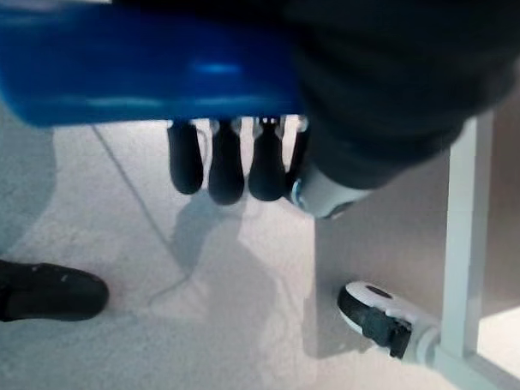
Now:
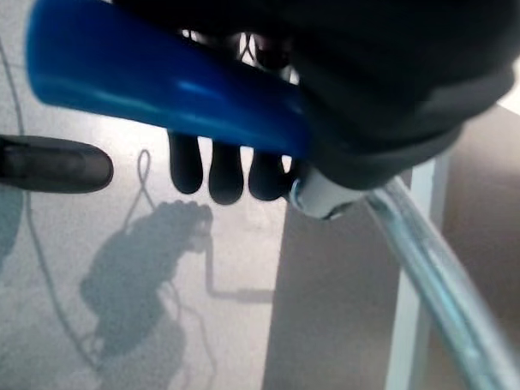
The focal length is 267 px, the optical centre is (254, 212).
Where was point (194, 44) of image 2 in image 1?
on the gripper
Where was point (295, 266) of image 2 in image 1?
hidden
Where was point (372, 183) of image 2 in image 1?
on the gripper
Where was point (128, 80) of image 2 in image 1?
on the gripper
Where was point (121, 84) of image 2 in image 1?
on the gripper
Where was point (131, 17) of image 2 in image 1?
on the gripper
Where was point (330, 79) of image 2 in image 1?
on the gripper
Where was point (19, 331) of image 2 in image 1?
[81, 212]
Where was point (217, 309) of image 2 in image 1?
hidden
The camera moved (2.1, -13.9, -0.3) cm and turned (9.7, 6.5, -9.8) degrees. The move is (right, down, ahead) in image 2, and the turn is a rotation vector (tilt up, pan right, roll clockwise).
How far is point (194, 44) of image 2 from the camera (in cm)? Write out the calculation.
In image 1: it moves with the camera, so can't triangulate
Estimated depth ≈ 7.6 cm
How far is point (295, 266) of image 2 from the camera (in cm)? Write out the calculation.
In image 1: hidden, so can't triangulate
Estimated depth ≈ 50.3 cm
